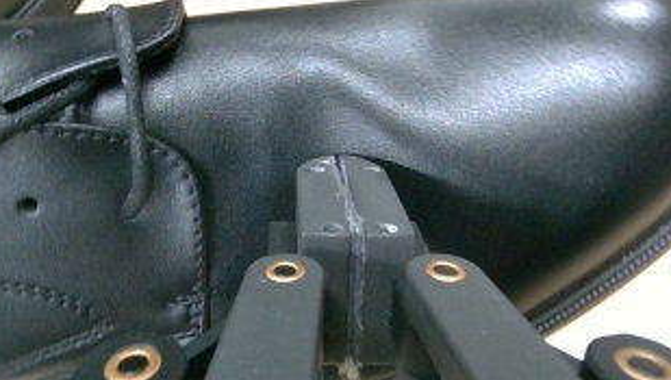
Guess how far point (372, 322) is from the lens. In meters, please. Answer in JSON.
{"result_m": 0.084}

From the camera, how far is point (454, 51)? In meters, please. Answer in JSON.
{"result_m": 0.102}

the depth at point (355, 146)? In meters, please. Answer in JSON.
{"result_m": 0.104}

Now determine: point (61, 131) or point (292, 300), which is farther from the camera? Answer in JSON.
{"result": "point (61, 131)"}

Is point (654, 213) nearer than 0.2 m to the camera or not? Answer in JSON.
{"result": true}

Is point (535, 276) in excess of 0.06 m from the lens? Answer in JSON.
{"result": true}

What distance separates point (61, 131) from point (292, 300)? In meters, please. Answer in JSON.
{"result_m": 0.061}

